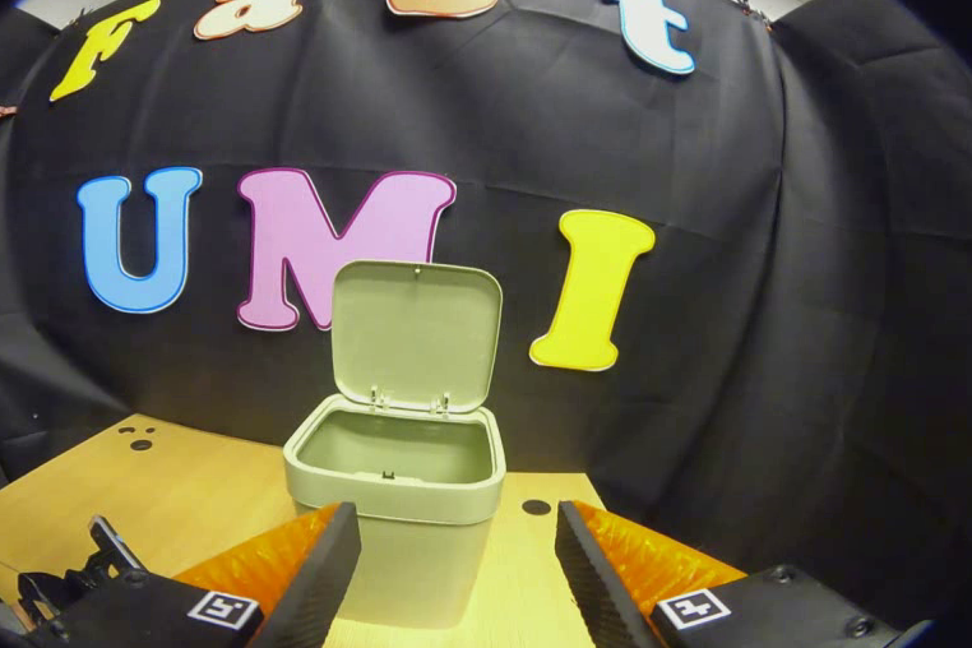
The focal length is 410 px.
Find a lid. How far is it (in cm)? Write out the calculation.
Pixel: (413, 309)
Edges: (332, 327), (497, 344)
Size in the image = √((497 - 332)² + (344 - 327)²) = 166 px
Real size ≈ 19.2 cm
Depth = focal length × real size / size in the image = 410 × 19.2 / 166 = 47.4 cm
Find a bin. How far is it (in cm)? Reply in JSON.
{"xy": [390, 449], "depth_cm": 54.1}
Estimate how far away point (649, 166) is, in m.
0.550
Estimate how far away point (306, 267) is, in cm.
59.0
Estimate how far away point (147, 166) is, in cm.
50.1
